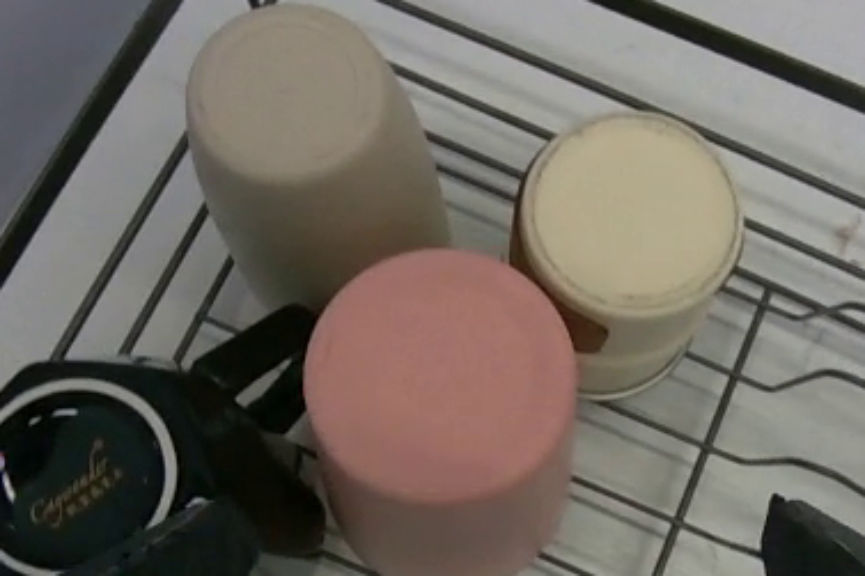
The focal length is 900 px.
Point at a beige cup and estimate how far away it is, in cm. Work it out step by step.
Location: (310, 150)
Edge pixels: (204, 198), (409, 99)
Span in pixels = sqrt((409 - 204)^2 + (198 - 99)^2) = 228 px
Real span ≈ 6.3 cm
Distance = focal length * real span / span in pixels = 900 * 6.3 / 228 = 24.9 cm
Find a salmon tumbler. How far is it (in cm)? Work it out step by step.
Location: (441, 418)
Edge pixels: (308, 422), (574, 422)
Span in pixels = 574 - 308 = 266 px
Real span ≈ 5.8 cm
Distance = focal length * real span / span in pixels = 900 * 5.8 / 266 = 19.6 cm
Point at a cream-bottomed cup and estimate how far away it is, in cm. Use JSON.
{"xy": [625, 235], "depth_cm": 25.1}
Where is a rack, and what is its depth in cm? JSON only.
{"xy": [712, 418], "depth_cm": 35.7}
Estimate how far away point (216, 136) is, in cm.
22.7
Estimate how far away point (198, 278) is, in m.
0.350
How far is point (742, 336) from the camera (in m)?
0.365
